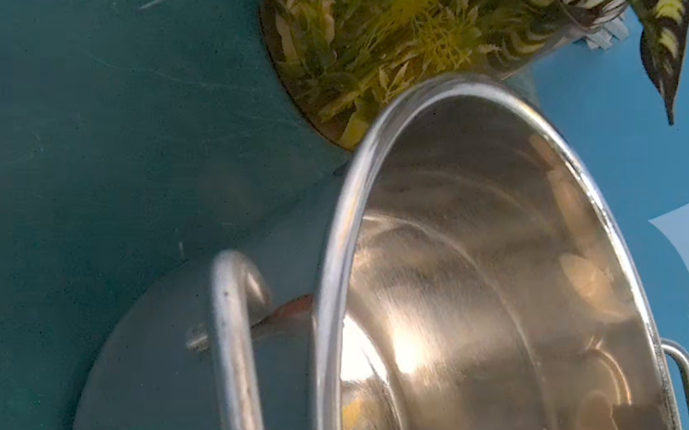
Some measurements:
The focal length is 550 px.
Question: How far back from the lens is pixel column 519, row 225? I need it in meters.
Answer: 0.272 m.

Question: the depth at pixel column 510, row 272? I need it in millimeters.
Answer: 289 mm.

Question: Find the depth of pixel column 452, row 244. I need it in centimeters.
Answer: 29.2 cm.

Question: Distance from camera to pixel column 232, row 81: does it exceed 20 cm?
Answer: Yes.

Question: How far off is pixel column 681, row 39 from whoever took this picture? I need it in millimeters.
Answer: 272 mm.

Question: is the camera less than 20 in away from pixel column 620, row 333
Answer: Yes.

